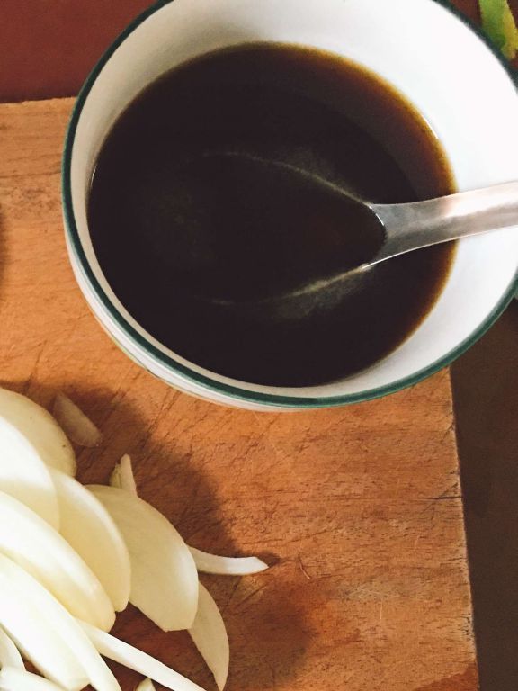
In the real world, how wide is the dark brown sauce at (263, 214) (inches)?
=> 3.8 in
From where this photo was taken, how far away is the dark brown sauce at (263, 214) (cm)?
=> 30.9 cm
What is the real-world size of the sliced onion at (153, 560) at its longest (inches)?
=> 1.7 in
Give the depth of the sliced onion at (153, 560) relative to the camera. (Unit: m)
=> 0.311 m
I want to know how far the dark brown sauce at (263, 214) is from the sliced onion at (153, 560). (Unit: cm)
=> 9.8 cm
